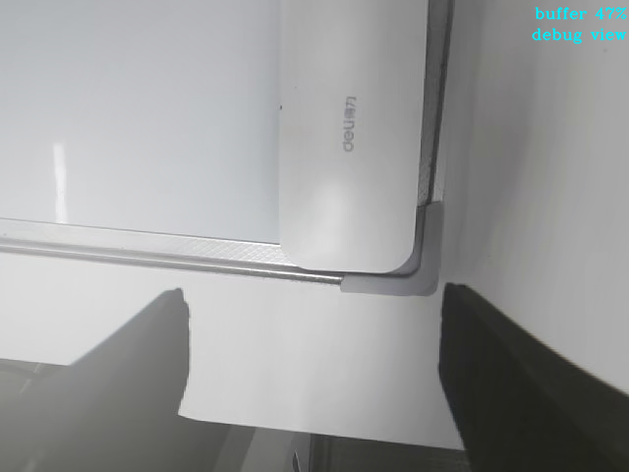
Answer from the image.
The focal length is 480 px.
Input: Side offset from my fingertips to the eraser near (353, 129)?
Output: right: 2.1 cm
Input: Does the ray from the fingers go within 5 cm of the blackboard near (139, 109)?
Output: no
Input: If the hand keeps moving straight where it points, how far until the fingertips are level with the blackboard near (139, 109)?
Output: around 15.5 cm
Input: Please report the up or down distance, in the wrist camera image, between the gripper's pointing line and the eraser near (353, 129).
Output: up: 2.0 cm
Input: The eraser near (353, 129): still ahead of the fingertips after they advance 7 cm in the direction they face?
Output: yes
